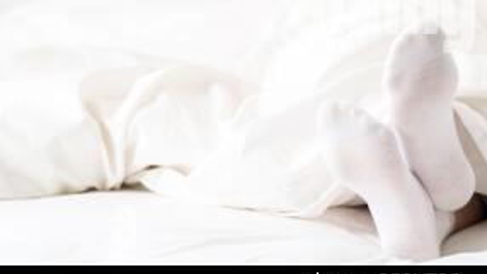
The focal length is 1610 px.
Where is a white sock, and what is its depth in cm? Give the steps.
Pixel: (428, 114)
Endpoints: (409, 29), (448, 210)
Size in the image = √((448 − 409)² + (210 − 29)²) = 185 px
True size ≈ 24.6 cm
Distance = focal length × true size ÷ size in the image = 1610 × 24.6 ÷ 185 = 214.1 cm
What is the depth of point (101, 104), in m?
2.431
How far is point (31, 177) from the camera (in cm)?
229.9
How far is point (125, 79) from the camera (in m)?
2.481
